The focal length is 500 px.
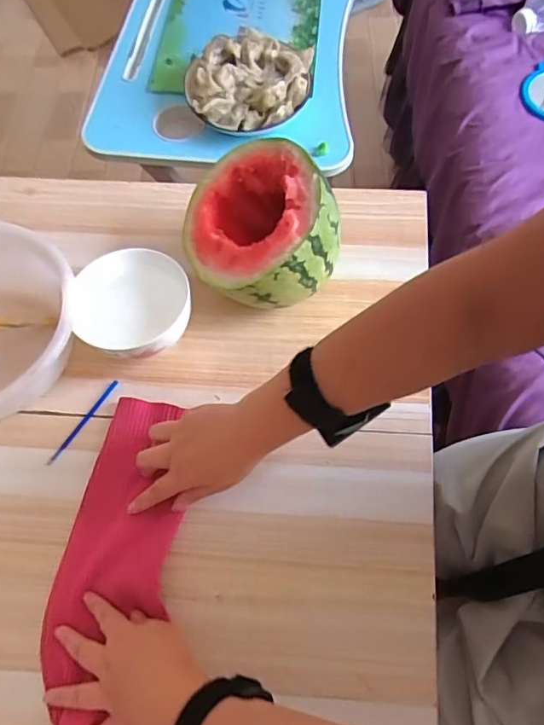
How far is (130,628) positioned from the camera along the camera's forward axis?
1.329 ft

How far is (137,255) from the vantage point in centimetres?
58.2

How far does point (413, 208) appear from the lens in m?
0.65

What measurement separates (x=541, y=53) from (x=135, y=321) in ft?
2.56

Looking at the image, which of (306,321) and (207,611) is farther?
(306,321)

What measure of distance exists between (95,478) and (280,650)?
0.25m

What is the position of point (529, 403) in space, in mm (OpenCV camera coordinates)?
(324, 53, 597)

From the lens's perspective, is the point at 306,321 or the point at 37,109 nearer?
the point at 306,321

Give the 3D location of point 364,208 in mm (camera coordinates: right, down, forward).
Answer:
(122, -194, 659)

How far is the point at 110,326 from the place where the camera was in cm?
55.1

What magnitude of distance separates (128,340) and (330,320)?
22.4 centimetres

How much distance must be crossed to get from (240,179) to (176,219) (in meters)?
0.15

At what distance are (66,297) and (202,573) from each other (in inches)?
12.38

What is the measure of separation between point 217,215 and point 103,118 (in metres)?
0.34

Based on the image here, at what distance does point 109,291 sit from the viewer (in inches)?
22.58

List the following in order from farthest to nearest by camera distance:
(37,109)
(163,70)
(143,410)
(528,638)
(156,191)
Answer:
(37,109) → (163,70) → (156,191) → (143,410) → (528,638)

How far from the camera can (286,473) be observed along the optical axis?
50.4 cm

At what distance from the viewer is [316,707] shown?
0.40 metres

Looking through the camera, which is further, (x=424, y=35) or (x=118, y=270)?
(x=424, y=35)

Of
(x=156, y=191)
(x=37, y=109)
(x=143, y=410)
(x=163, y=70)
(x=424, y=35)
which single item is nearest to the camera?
(x=143, y=410)

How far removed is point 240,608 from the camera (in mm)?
444

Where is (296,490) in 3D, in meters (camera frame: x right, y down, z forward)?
(0.026, 0.132, 0.494)

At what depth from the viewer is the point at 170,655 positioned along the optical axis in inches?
14.17
